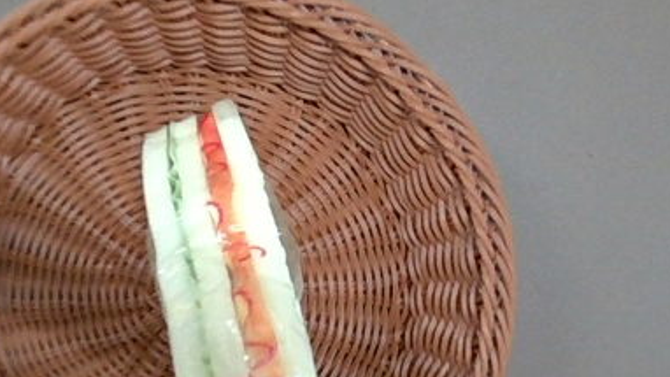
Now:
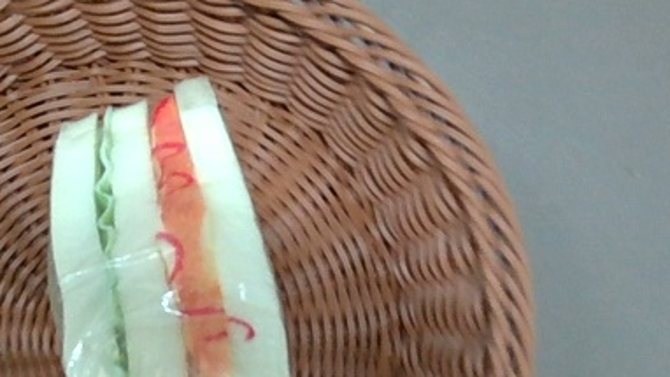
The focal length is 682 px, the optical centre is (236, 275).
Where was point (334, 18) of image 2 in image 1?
[358, 34]
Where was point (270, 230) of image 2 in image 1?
[305, 202]
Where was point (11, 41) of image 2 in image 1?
[101, 51]
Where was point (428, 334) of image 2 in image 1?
[431, 283]
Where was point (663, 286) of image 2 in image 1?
[619, 249]
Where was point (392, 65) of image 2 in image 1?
[403, 70]
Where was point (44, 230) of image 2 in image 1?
[123, 203]
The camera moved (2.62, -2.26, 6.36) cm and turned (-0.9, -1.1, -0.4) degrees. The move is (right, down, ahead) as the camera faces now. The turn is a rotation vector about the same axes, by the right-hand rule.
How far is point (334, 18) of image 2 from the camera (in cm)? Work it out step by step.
In image 1: (358, 34)
Lens distortion: small
Corrected for the turn = (358, 34) rotated by (0.9, 1.1, 0.4) degrees = (374, 22)
Shift in x = 374 - 334 = 40 px
Pixels from centre = 374 - 236 = 138 px
Depth = (focal length * move right - pixels from centre * move ahead) / shift = (682 * 2.62 - 138 * 6.36) / 40 = (1786.84 - 877.68) / 40 = 909.16 / 40 = 22.7 cm
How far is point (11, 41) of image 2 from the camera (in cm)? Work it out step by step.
In image 1: (101, 51)
Lens distortion: small
Corrected for the turn = (101, 51) rotated by (0.9, 1.1, 0.4) degrees = (115, 39)
Shift in x = 115 - 11 = 104 px
Pixels from centre = 115 - 236 = -121 px
Depth = (focal length * move right - pixels from centre * move ahead) / shift = (682 * 2.62 - (-121) * 6.36) / 104 = (1786.84 - (-769.56)) / 104 = 2556.4 / 104 = 24.6 cm
